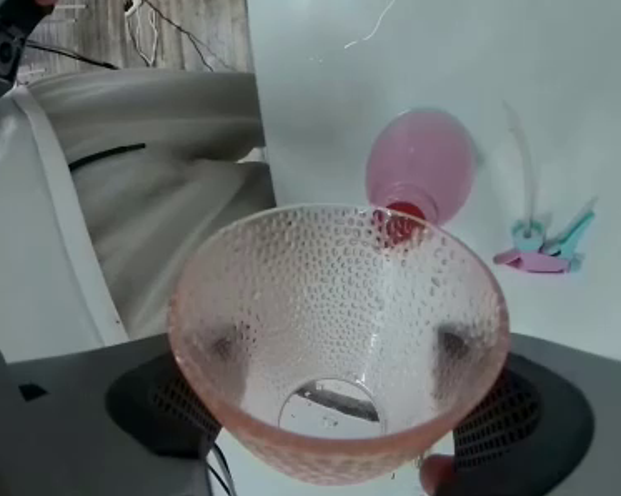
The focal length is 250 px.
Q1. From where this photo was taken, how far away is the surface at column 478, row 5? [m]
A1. 0.123 m

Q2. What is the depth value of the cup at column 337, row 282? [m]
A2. 0.105 m

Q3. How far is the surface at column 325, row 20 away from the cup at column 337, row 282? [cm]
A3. 24.9 cm

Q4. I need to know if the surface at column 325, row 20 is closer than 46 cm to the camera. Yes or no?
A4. Yes

